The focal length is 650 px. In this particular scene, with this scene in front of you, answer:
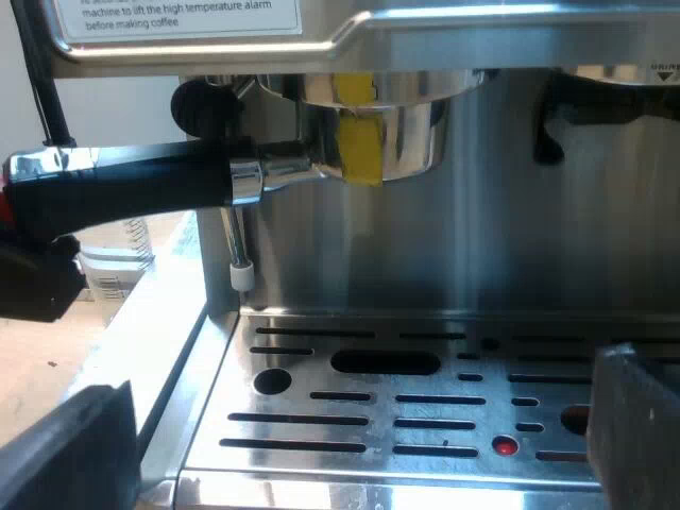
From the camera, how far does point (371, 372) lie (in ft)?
1.096

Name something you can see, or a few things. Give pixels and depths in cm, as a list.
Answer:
- drip tray [425, 367]: 33.4 cm

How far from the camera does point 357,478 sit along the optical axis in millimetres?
278

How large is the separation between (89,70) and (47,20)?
1.7 centimetres

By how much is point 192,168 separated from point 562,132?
175mm

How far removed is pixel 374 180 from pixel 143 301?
20.8 cm

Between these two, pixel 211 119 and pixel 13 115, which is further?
pixel 13 115

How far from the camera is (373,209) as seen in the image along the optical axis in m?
0.340

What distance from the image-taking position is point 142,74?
0.195 meters

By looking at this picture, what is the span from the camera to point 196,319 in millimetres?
384

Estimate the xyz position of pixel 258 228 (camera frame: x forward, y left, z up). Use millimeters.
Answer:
(350, 49, 21)

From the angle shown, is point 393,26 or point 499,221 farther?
point 499,221

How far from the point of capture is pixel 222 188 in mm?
260

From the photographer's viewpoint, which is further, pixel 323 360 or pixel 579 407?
pixel 323 360

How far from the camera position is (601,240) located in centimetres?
33.9

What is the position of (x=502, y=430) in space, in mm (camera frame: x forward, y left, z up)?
(295, -69, -74)

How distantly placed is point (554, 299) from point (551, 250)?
31 mm

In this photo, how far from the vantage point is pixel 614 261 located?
0.345 metres
